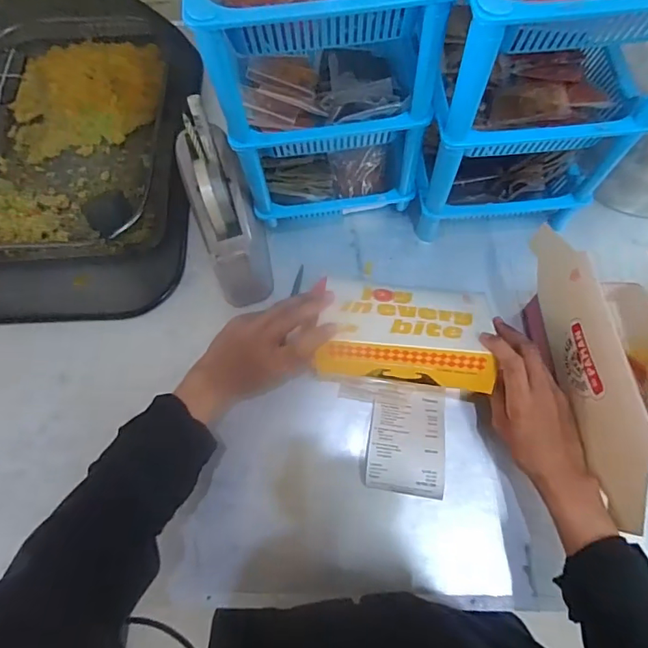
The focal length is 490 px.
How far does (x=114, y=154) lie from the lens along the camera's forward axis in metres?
0.679

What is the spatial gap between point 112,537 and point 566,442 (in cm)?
38.6

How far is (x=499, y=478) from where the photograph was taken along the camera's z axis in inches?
21.19

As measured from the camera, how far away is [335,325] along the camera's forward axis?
0.488 metres

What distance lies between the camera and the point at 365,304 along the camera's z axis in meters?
0.505

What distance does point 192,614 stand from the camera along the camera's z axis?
52.7 centimetres

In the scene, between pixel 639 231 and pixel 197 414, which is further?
pixel 639 231

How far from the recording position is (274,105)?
0.459 meters

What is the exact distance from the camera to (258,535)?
1.791 feet

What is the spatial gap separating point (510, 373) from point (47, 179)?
2.085 ft

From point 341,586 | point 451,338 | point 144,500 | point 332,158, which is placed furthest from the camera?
point 332,158

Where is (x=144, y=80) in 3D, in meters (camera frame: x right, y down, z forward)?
(-0.250, -0.341, 0.651)

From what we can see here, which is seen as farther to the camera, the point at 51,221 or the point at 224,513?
the point at 51,221

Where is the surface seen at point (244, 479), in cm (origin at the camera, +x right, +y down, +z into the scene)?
(-8.6, 16.5, 56.0)

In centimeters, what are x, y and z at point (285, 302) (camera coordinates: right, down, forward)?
(-4.0, -2.5, 51.5)

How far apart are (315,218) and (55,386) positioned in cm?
37.2

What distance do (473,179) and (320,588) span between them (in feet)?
1.575

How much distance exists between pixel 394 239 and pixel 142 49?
46.7 centimetres

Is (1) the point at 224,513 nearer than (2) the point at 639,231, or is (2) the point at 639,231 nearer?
(1) the point at 224,513

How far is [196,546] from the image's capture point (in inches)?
21.50

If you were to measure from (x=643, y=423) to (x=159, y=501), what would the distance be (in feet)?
1.282

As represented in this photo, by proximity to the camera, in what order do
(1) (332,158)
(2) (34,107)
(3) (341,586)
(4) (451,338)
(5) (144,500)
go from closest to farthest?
1. (5) (144,500)
2. (4) (451,338)
3. (3) (341,586)
4. (1) (332,158)
5. (2) (34,107)

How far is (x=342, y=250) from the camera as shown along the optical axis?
0.622 m
